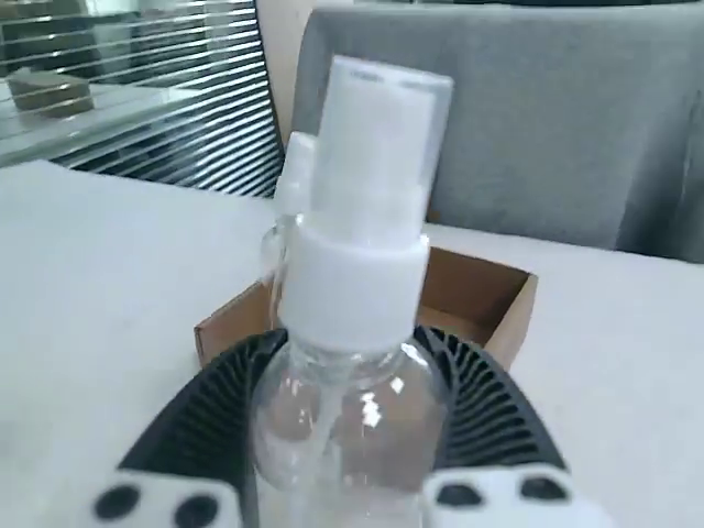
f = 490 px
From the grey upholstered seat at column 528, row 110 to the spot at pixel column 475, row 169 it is 78 mm.
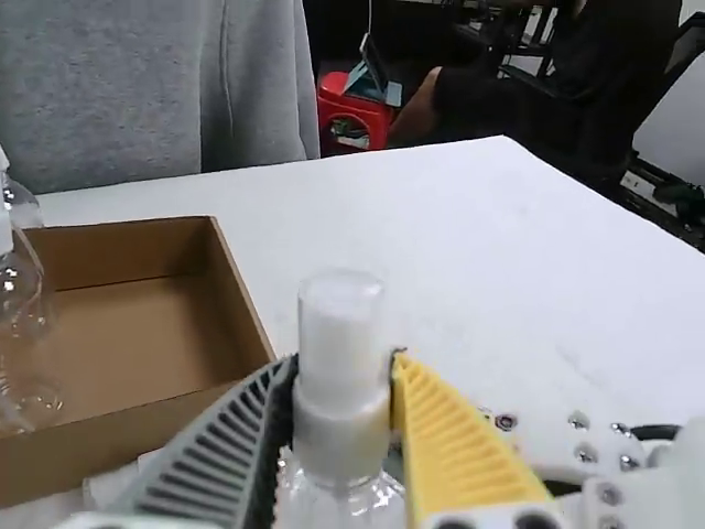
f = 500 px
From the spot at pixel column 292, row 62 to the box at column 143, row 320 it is 396 mm.
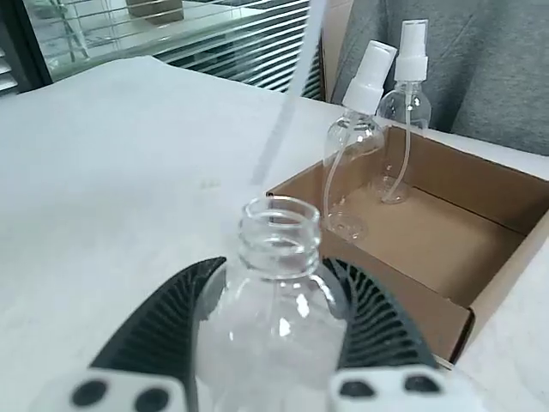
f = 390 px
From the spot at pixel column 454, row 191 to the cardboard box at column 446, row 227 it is 40 mm.
